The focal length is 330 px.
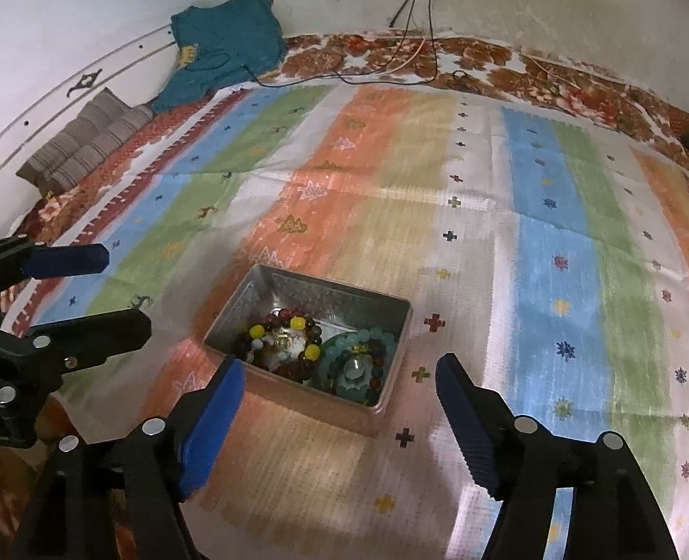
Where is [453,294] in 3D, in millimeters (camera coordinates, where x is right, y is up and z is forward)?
(110, -14, 314)

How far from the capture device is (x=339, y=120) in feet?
1.820

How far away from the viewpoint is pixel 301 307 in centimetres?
30.4

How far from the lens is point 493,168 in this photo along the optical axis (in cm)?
43.6

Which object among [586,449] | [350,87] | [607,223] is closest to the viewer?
[586,449]

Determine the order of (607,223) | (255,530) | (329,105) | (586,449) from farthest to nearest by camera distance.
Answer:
(329,105) → (607,223) → (255,530) → (586,449)

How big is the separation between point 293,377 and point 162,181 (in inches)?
17.97

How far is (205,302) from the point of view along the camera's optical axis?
32.1cm

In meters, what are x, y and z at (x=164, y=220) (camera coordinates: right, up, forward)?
(-0.271, 0.089, 0.431)

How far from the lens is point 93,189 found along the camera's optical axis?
0.533m

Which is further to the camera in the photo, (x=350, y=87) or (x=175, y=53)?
(x=175, y=53)

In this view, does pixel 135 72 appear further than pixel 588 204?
Yes

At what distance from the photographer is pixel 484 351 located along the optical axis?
0.267 metres

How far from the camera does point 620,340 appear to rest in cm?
25.5

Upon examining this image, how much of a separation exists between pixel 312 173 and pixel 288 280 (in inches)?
9.31

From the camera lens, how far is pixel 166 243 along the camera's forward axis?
0.396m

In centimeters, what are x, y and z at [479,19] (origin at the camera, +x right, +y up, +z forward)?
(40.9, 79.0, 68.4)

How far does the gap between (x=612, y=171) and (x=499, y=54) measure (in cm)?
51.2

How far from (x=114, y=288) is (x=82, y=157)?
1.723 ft

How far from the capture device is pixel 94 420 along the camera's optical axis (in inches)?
9.13

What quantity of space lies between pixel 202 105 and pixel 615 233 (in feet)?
3.097

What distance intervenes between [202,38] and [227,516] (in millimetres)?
1257
